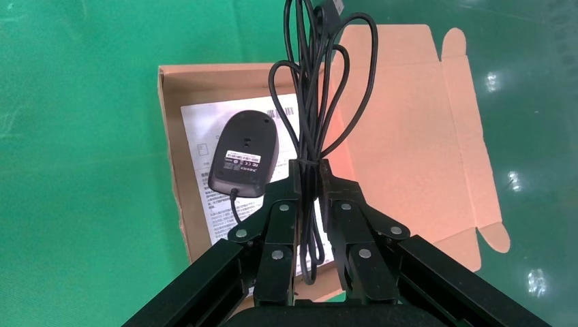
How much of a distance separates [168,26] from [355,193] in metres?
0.30

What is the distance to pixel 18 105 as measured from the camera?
10.06 inches

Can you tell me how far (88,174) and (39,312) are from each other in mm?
119

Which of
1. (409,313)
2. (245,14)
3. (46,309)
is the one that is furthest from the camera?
(245,14)

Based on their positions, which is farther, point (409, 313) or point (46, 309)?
point (46, 309)

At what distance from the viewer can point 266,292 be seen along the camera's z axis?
7.5 centimetres

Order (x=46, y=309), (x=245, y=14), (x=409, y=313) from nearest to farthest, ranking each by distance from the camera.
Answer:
(x=409, y=313) < (x=46, y=309) < (x=245, y=14)

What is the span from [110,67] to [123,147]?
8.2 centimetres

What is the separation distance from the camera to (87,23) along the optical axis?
0.945 feet

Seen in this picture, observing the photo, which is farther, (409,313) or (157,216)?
(157,216)

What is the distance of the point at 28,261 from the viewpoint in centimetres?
24.5

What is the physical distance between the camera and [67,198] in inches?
10.31

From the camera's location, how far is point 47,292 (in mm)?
248

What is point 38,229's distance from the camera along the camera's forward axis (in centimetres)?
25.0

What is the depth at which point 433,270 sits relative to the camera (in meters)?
0.08

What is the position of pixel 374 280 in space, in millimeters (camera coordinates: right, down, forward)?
(22, 30, 78)

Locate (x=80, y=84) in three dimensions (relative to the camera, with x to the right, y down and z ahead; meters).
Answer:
(-0.199, -0.078, 0.278)

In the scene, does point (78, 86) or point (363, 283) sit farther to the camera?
point (78, 86)

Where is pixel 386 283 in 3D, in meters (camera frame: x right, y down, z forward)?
(0.025, 0.030, 0.078)

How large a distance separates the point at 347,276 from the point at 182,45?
31.9 centimetres

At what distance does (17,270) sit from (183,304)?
0.869ft

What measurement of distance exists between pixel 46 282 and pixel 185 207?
12.6 cm

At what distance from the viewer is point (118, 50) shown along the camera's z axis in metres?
0.30
